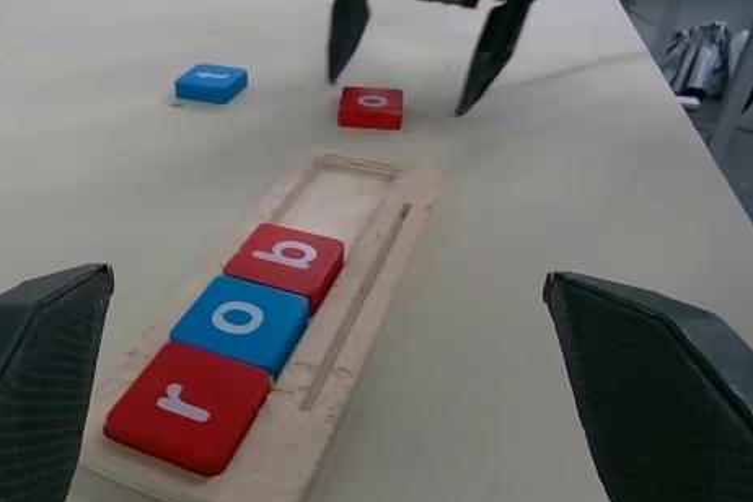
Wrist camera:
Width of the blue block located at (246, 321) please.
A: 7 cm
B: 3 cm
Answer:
B: 3 cm
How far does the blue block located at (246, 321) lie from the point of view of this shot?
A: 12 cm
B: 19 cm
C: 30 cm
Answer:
B: 19 cm
